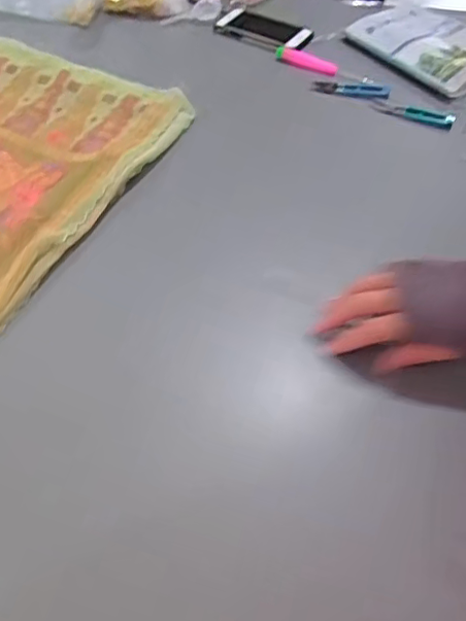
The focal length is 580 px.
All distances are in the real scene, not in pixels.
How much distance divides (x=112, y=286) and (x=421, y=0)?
75.9 cm

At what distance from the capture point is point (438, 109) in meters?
0.786

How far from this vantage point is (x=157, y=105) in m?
0.745

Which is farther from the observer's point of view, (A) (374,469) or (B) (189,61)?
(B) (189,61)

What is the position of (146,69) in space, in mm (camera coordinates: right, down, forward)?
(-139, -382, 944)

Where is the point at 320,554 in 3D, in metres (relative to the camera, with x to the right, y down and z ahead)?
(0.079, 0.223, 0.524)

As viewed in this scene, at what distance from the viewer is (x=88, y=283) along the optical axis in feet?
1.817

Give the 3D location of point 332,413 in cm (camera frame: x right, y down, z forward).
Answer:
(8.9, 9.3, 52.7)

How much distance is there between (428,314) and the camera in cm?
50.0

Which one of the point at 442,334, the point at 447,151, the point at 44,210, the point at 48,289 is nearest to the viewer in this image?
the point at 442,334

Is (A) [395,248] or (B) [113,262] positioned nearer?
(B) [113,262]

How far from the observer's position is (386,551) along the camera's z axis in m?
0.517

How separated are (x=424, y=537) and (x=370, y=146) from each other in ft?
1.604

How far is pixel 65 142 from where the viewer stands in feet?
2.336

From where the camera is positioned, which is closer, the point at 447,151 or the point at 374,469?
the point at 374,469

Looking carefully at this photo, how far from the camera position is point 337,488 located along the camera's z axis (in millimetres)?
527

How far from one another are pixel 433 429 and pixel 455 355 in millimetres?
66

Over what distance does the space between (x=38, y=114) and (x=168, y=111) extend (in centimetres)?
16.5

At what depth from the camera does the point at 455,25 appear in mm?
904

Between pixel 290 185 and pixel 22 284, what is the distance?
408 millimetres

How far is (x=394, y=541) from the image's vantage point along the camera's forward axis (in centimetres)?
51.7

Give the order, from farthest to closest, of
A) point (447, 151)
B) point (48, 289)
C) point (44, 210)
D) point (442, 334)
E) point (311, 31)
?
1. point (311, 31)
2. point (447, 151)
3. point (44, 210)
4. point (48, 289)
5. point (442, 334)

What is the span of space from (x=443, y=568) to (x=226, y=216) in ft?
1.600
